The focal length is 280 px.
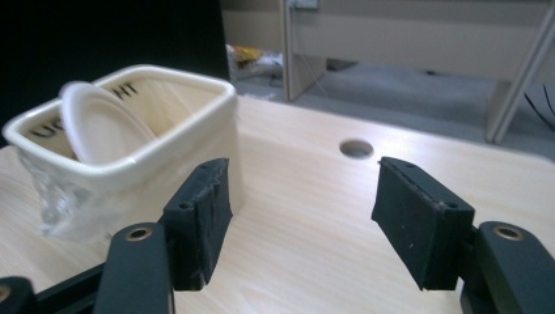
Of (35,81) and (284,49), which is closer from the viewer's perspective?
(35,81)

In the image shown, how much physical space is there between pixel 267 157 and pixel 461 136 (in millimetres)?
1515

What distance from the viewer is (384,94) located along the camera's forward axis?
1.976 m

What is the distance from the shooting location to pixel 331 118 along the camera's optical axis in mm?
504

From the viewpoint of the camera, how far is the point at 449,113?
1.737 meters

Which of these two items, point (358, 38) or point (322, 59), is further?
point (322, 59)

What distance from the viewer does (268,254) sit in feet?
0.967

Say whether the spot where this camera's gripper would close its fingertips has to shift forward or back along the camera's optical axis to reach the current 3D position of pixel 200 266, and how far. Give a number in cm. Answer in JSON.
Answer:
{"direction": "back", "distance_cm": 4.0}

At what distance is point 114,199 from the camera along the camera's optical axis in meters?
0.197

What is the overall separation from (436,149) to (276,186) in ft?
0.799

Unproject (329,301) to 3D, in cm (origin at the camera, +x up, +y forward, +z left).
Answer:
(-12.8, 25.3, -4.7)

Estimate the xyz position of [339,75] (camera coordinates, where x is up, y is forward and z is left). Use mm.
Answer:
(671, 2289, -510)

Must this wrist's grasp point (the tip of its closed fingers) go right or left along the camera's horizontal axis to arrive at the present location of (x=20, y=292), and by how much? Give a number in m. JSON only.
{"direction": "left", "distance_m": 0.056}

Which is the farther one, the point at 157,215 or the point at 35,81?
the point at 35,81

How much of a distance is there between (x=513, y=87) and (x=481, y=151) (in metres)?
1.251

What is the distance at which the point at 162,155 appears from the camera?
208mm

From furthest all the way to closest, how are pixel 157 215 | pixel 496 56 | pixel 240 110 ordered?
pixel 496 56 → pixel 240 110 → pixel 157 215

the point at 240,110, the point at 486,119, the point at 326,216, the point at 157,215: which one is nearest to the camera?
the point at 157,215

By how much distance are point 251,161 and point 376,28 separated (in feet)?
4.443

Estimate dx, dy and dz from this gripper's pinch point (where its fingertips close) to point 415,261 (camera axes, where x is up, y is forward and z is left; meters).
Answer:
(-0.019, -0.037, -0.028)

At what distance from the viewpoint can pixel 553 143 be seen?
4.753 feet

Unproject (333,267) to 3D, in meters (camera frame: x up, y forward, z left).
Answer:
(-0.108, 0.279, -0.056)

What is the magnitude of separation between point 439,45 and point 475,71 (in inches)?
8.47

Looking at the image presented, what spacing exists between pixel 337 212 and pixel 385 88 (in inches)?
77.04

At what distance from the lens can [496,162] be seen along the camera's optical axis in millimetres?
385

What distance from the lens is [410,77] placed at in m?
2.179

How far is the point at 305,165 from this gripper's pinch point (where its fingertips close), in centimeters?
29.4
